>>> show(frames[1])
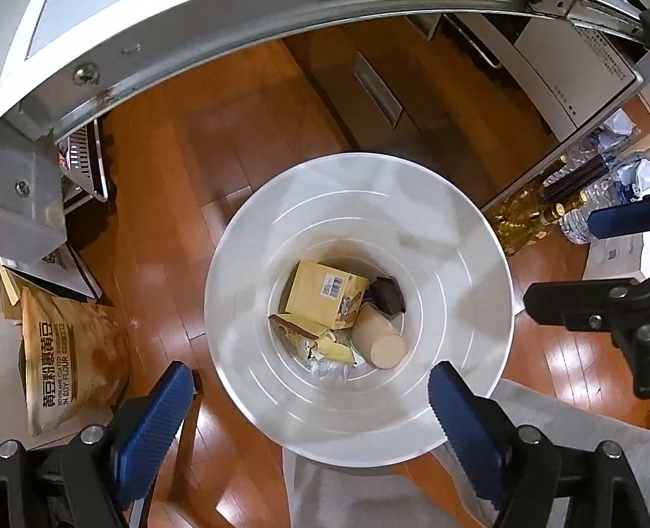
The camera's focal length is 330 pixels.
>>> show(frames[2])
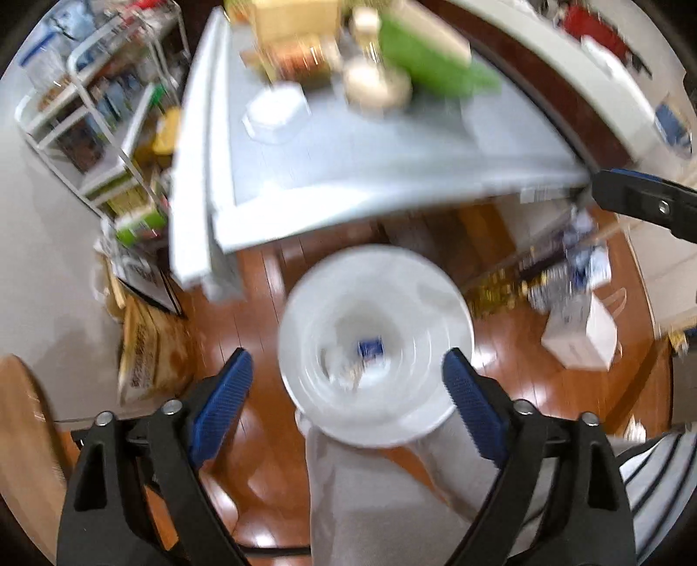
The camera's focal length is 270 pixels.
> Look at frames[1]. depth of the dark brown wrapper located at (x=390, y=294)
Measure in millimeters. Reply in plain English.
Maybe 480 millimetres.
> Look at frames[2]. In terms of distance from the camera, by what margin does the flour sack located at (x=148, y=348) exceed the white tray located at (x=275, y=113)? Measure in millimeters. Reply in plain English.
Looks like 372 millimetres.
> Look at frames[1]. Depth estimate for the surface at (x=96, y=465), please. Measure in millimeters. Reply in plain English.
It's about 53 millimetres away.
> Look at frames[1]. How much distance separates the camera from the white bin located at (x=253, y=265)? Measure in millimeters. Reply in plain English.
It's about 335 millimetres away.
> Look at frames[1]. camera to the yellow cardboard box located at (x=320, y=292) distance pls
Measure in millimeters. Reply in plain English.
Around 430 millimetres.
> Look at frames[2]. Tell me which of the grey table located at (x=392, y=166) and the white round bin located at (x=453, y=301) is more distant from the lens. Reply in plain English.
The white round bin is the farther one.
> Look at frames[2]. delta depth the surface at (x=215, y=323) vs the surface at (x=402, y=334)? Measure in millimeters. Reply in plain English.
Just about 279 millimetres.
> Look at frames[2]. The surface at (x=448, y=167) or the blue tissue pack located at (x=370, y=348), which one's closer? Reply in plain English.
The surface at (x=448, y=167), it seems.
